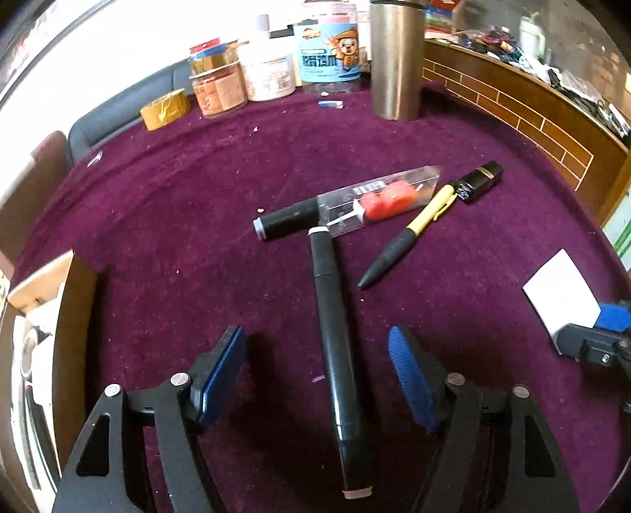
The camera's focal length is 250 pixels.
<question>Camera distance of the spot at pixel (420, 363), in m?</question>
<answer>roughly 0.079 m</answer>
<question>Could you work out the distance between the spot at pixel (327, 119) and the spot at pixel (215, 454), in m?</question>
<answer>roughly 0.329 m</answer>
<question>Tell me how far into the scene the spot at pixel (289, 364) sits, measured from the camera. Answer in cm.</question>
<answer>roughly 11.5 cm</answer>
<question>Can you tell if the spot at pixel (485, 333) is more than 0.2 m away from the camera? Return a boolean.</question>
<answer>false</answer>
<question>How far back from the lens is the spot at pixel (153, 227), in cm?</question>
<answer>roughly 18.7 cm</answer>
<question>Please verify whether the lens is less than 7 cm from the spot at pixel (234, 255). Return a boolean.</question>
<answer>false</answer>
